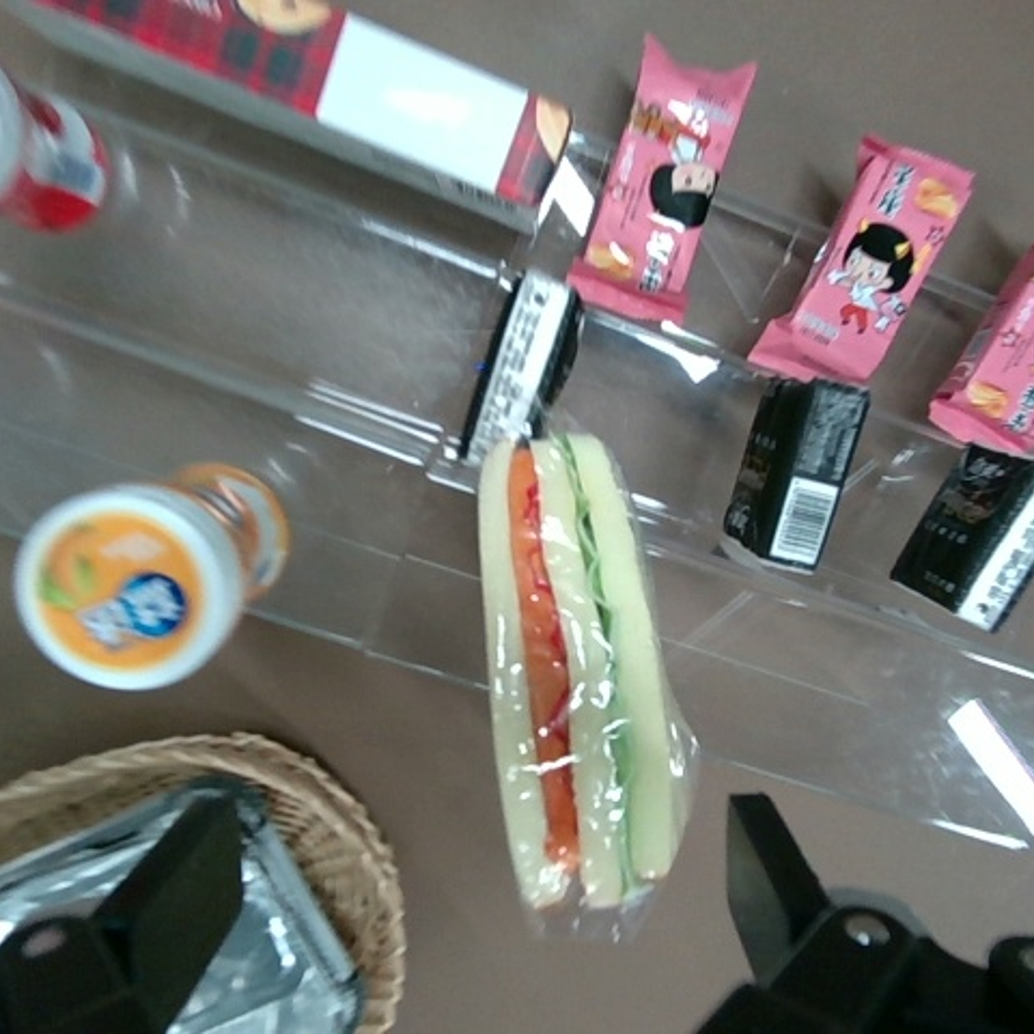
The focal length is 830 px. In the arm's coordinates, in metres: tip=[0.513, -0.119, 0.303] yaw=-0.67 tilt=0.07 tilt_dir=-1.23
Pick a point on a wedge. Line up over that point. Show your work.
Wedge: at (582, 679)
Spot straight below the gripper: (494, 632)
Gap right in the image ~ 0.026 m
Gap up in the image ~ -0.012 m
Image right, in the arm's axes = (cos(yaw), sin(yaw)) = (cos(-0.67), sin(-0.67)) = (0.784, -0.621)
Image up, in the arm's axes = (-sin(yaw), cos(yaw)) = (0.621, 0.784)
Move = gap right * image right + gap up * image up = 0.026 * (0.784, -0.621) + (-0.012) * (0.621, 0.784) = (0.013, -0.026) m
Target = tip + move = (0.513, -0.119) + (0.013, -0.026) = (0.526, -0.145) m
Distance to move = sqrt(0.013**2 + (-0.026)**2) = 0.029 m
Lined up before the move (within 0.02 m)? 0.029 >= 0.02, so no
